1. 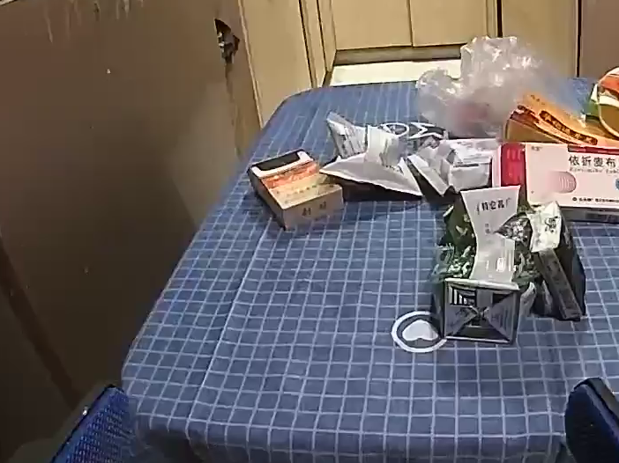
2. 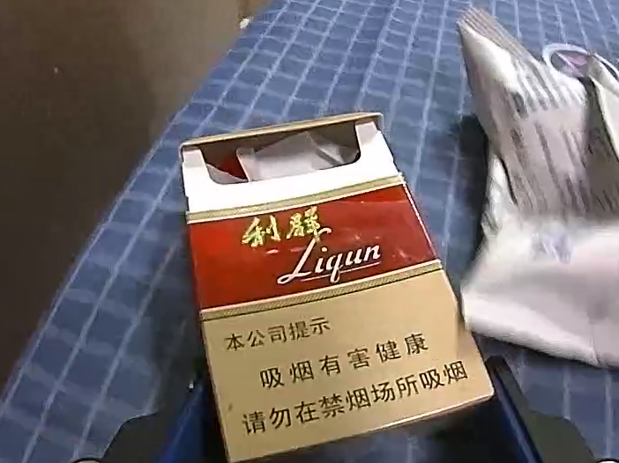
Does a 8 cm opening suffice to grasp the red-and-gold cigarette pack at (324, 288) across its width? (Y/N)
Y.
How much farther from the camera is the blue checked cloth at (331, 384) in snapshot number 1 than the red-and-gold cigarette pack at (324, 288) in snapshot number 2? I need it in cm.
19.1 cm.
